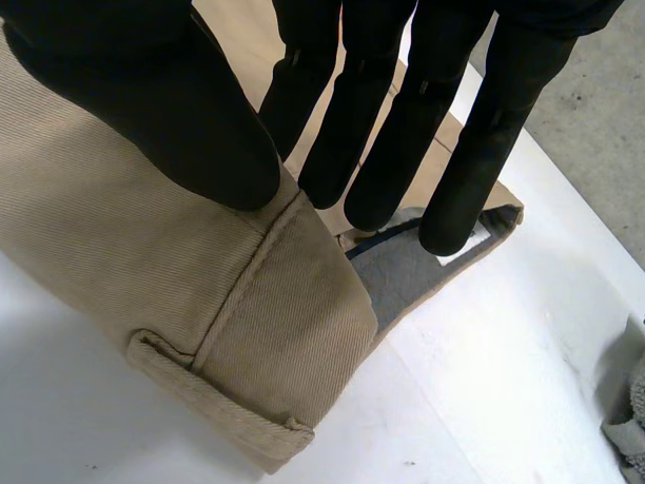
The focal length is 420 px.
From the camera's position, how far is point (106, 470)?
12.2 cm

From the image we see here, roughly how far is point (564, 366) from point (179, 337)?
0.295 meters

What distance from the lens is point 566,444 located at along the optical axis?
257 mm

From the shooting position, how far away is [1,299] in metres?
0.131

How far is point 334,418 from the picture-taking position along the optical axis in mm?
176

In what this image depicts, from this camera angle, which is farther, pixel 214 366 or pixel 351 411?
pixel 351 411

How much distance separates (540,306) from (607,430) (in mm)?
94

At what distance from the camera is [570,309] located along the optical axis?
0.365 m

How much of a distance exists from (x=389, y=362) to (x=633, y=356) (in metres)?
0.314

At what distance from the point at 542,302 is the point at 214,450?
29.6cm

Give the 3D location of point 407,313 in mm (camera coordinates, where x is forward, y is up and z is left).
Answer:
(236, -41, -48)

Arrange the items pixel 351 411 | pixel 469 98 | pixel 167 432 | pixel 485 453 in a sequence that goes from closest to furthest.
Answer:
1. pixel 167 432
2. pixel 351 411
3. pixel 485 453
4. pixel 469 98

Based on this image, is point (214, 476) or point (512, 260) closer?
point (214, 476)

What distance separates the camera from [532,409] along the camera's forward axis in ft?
0.841

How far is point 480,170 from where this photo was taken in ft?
0.396

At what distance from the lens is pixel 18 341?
128 mm

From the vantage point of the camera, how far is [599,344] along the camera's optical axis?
1.179 ft

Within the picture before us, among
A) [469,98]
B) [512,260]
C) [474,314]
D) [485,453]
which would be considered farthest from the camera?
[469,98]

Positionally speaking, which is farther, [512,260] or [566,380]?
[512,260]

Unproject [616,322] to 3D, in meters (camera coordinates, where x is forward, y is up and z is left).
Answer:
(0.411, -0.079, -0.290)

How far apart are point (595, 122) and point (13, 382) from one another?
2.284 feet

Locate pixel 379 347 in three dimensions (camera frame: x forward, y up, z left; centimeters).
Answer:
(21.2, -5.4, -2.9)
